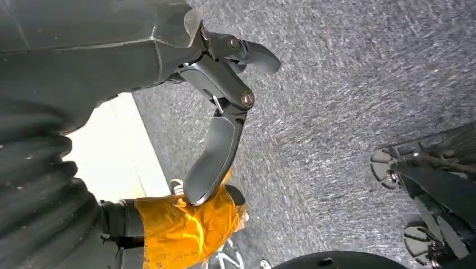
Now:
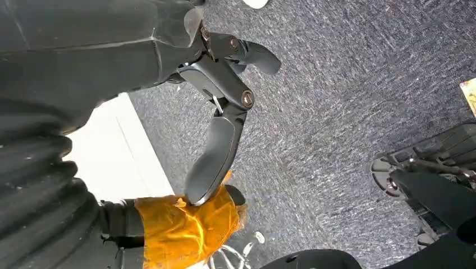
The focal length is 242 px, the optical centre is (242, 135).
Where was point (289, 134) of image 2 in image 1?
[289, 115]
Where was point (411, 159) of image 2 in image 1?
[416, 154]
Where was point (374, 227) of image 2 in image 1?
[362, 216]
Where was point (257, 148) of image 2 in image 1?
[253, 126]
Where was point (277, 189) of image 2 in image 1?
[268, 169]
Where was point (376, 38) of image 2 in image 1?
[399, 20]
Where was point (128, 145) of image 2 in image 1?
[113, 110]
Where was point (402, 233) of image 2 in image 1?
[389, 224]
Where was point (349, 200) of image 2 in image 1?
[342, 188]
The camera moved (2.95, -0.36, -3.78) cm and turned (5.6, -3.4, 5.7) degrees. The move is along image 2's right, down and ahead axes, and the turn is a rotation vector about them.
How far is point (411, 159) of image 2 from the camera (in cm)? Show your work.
Same point in image 1: (416, 154)
Lens distortion: small
Without the rotation = (416, 154) rotated by (-5.6, 3.4, -5.7) degrees = (443, 160)
Shift in x = 443 - 411 = 32 px
Pixels from centre = 443 - 242 = 201 px
Depth = (focal length * move right - pixels from centre * move ahead) / shift = (242 * 2.95 - 201 * (-3.78)) / 32 = (713.9 - (-759.78)) / 32 = 1473.68 / 32 = 46.1 cm
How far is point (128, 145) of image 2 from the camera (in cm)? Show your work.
Same point in image 1: (113, 110)
Lens distortion: small
Without the rotation = (113, 110) rotated by (-5.6, 3.4, -5.7) degrees = (131, 146)
Shift in x = 131 - 128 = 3 px, too small to triangulate
Depth ≈ 137.6 cm
